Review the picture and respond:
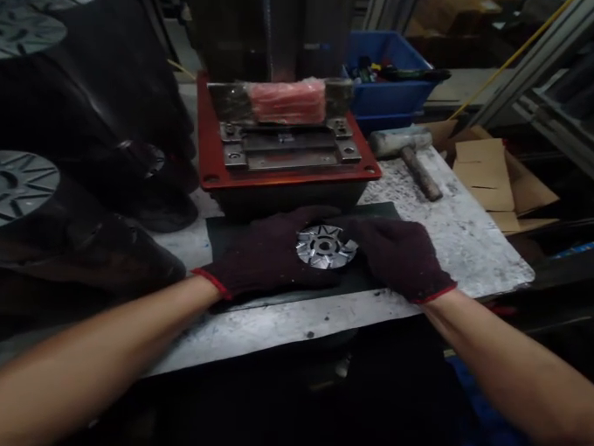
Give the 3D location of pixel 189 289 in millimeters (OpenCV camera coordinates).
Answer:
(-99, 82, 254)

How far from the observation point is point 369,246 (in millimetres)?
278

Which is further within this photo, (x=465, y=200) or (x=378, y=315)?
(x=465, y=200)

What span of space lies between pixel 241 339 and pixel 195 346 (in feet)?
0.156

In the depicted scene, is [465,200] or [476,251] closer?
[476,251]

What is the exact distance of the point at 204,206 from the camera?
39.7 cm

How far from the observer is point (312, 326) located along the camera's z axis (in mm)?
296

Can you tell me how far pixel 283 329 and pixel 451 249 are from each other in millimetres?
267

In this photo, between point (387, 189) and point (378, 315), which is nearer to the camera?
point (378, 315)

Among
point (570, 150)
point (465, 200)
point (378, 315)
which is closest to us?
point (378, 315)

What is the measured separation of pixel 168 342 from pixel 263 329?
94 millimetres

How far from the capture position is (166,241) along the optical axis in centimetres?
36.9

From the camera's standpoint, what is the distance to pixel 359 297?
0.318 m

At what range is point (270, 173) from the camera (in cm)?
28.8

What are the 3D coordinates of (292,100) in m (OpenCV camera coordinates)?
(-0.003, -0.144, 0.262)

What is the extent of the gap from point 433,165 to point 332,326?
1.282ft

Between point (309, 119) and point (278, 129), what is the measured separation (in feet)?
0.115

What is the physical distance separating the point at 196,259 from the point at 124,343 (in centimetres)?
14.2

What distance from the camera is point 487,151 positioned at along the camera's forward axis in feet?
2.071

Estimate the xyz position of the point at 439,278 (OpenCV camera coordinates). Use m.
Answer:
(0.140, 0.072, 0.253)

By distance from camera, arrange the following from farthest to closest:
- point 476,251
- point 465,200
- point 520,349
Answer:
point 465,200, point 476,251, point 520,349

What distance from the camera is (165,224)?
13.54 inches

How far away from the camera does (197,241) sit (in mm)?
364
